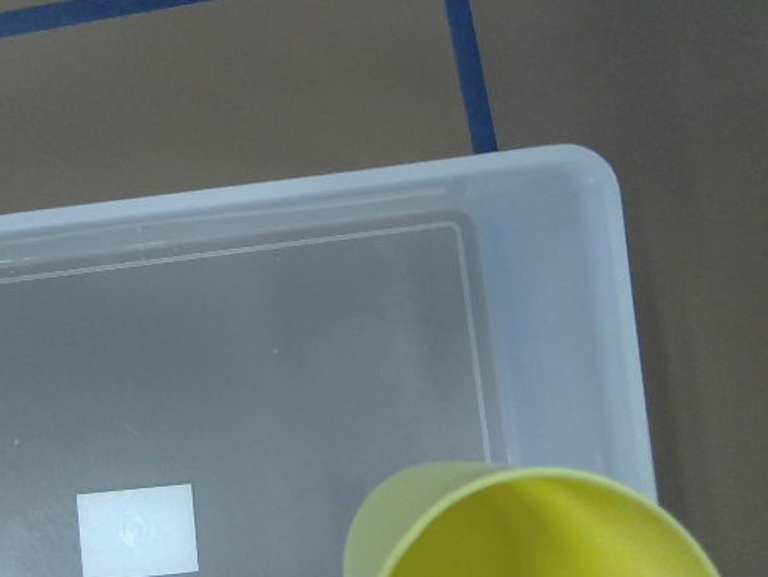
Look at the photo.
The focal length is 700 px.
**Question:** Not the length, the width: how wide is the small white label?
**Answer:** about 4.5 cm

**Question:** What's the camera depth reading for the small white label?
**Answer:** about 27.9 cm

